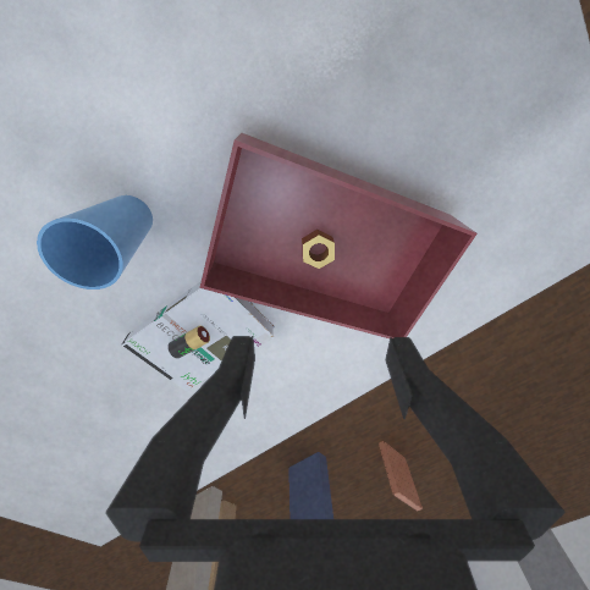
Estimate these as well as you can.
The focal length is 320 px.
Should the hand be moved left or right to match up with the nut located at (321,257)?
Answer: right
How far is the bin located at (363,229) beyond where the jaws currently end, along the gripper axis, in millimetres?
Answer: 273 mm
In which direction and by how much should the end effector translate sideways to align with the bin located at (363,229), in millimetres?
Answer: right: 69 mm
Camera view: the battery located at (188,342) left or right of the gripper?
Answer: left
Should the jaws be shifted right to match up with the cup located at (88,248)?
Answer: no
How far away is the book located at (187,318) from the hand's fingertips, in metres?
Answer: 0.331 m
